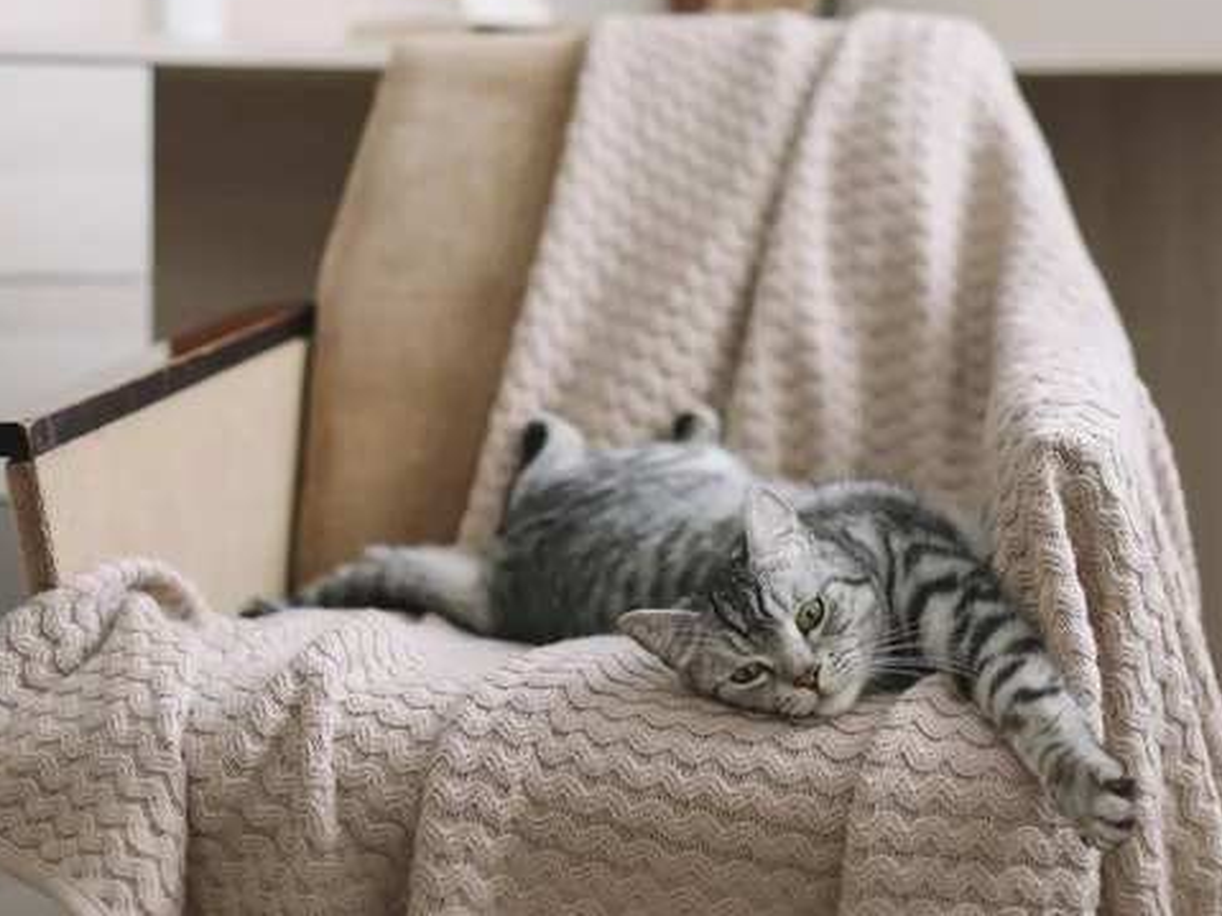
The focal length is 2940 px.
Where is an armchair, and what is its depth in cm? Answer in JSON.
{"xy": [330, 366], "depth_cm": 231.3}
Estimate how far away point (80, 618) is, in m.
1.923
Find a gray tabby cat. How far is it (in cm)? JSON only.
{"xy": [751, 593], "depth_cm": 180.4}
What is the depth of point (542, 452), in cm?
218.1
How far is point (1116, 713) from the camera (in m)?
1.742
